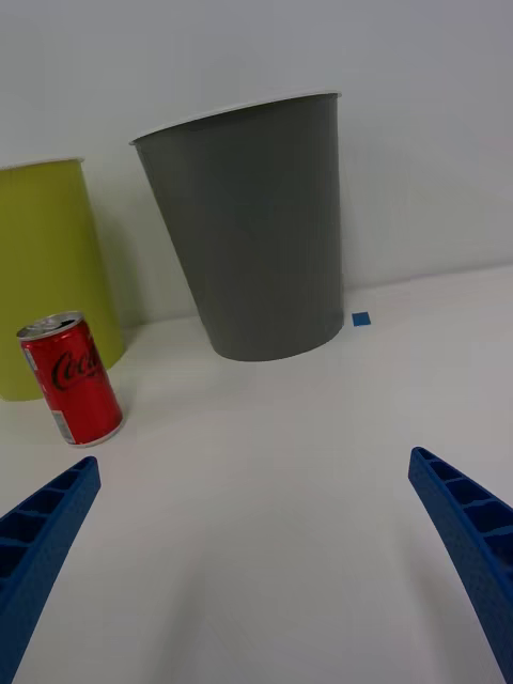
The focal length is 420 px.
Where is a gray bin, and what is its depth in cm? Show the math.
Location: (253, 219)
Edge pixels: (233, 110), (288, 356)
Span in the image = sqrt((288 - 233)^2 + (356 - 110)^2) = 252 px
True span: about 22.7 cm
Distance = focal length * true span / span in the image = 420 * 22.7 / 252 = 37.8 cm
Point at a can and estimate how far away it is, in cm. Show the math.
Location: (66, 361)
Edge pixels: (46, 318), (101, 440)
Span in the image = sqrt((101 - 46)^2 + (440 - 318)^2) = 134 px
True span: about 11.2 cm
Distance = focal length * true span / span in the image = 420 * 11.2 / 134 = 35.1 cm
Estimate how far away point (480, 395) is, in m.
0.308
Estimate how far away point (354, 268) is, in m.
0.563
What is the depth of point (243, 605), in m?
0.199
